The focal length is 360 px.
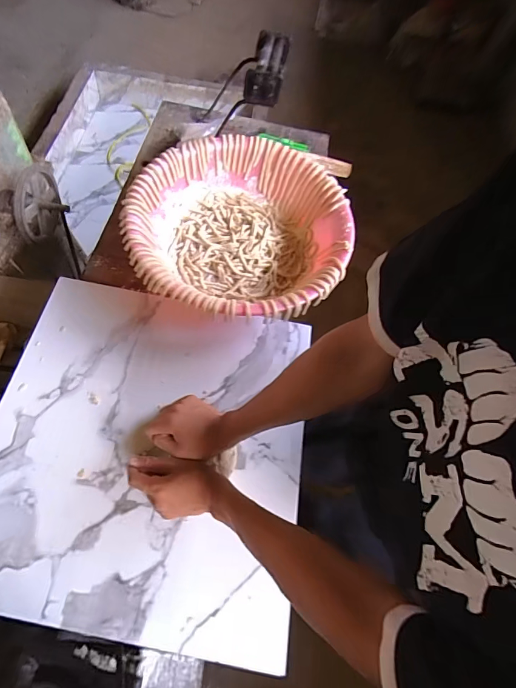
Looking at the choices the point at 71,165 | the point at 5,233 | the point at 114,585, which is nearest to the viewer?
the point at 114,585

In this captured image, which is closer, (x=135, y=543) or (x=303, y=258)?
(x=135, y=543)

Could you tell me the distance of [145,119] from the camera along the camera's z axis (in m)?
2.064

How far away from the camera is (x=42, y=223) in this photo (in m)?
0.928

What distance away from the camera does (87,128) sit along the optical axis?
1869 millimetres

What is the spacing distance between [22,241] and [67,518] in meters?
0.724

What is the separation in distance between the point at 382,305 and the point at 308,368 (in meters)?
0.113

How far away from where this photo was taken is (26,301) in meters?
0.887

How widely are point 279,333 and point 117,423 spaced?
323 millimetres

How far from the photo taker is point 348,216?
2.240 ft

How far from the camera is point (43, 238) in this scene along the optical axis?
92.4 centimetres

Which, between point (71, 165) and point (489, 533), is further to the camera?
point (71, 165)

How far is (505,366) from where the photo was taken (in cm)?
26.8

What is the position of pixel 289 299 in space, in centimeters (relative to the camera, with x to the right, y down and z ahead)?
(5.0, -7.8, 59.3)

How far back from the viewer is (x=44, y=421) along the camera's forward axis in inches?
22.15

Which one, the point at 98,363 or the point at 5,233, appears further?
the point at 5,233

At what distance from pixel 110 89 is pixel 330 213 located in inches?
81.07

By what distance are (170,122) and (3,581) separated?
996mm

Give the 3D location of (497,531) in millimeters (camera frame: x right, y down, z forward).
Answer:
(147, 113, 256)

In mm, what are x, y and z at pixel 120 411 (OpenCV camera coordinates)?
(-228, 107, 588)

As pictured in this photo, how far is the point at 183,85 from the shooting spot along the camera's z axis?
1914 mm

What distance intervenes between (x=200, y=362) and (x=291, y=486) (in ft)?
0.806

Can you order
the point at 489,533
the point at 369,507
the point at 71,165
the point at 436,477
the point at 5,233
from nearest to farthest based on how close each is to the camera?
the point at 489,533
the point at 436,477
the point at 369,507
the point at 5,233
the point at 71,165
